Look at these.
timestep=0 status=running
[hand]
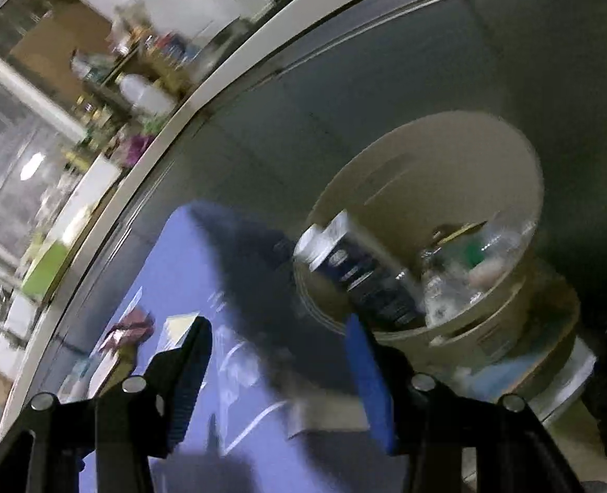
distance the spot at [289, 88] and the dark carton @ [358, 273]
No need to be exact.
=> 0.40 m
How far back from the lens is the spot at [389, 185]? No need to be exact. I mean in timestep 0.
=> 0.32 m
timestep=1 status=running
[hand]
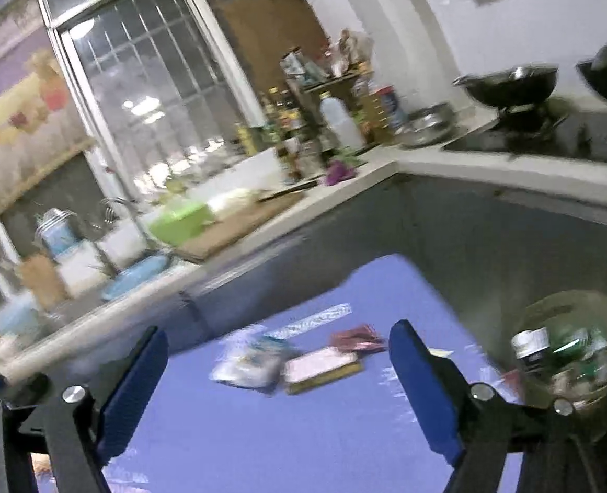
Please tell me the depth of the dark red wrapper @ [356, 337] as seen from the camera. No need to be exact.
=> 0.47 m
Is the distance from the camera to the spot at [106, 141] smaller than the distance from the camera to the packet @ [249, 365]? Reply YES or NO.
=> NO
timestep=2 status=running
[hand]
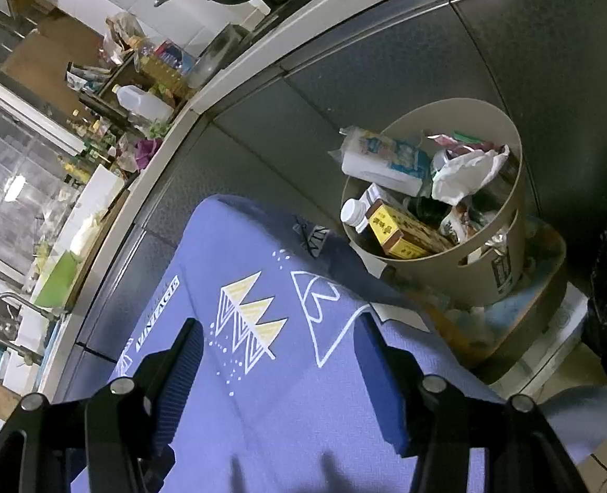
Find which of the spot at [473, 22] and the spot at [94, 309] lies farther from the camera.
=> The spot at [94, 309]
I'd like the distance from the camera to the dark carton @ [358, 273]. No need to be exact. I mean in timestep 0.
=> 0.25 m
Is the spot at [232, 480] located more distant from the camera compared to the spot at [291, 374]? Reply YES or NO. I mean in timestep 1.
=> NO
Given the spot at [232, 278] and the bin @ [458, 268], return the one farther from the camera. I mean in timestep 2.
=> The spot at [232, 278]
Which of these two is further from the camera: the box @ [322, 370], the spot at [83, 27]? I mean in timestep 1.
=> The spot at [83, 27]
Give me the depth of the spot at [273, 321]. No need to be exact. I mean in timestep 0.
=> 0.25 m
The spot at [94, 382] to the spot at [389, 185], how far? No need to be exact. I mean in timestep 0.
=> 0.45 m
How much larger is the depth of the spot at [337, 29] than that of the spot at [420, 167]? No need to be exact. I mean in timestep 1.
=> 0.37 m
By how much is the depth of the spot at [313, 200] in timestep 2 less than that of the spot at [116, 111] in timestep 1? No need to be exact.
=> 0.19 m
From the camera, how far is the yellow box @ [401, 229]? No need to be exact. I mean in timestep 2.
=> 0.27 m
